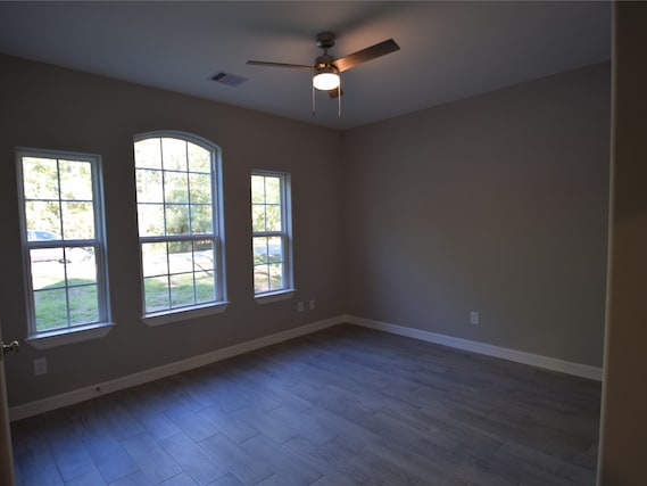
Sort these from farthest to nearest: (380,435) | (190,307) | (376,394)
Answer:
(190,307)
(376,394)
(380,435)

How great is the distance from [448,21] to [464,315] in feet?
9.54

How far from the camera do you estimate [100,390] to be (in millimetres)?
2905

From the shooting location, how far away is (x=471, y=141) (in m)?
3.81

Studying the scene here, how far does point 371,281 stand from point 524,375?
2064mm

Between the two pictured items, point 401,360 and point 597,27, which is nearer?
point 597,27

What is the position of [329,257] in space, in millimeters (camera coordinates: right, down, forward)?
(74, 211, 4957)

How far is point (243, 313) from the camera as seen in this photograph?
156 inches

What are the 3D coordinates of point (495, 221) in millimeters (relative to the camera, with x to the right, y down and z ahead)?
(1789, -226, 3702)

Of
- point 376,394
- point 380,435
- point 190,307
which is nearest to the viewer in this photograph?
point 380,435

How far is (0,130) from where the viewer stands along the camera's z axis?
2.43 m

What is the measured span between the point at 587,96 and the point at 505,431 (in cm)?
286

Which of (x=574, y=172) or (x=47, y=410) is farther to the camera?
(x=574, y=172)

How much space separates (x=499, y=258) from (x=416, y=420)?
198cm

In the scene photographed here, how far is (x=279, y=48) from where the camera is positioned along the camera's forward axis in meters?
2.55

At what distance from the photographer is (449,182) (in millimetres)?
4004

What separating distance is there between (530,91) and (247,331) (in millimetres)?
3833

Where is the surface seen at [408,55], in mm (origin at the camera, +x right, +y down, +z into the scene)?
(663, -1468, 2742)

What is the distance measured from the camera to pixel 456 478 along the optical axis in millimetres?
1973

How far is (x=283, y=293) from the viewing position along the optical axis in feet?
14.3

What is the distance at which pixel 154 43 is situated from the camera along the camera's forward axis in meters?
2.41

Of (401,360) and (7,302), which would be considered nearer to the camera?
(7,302)

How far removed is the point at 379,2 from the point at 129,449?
10.5 feet
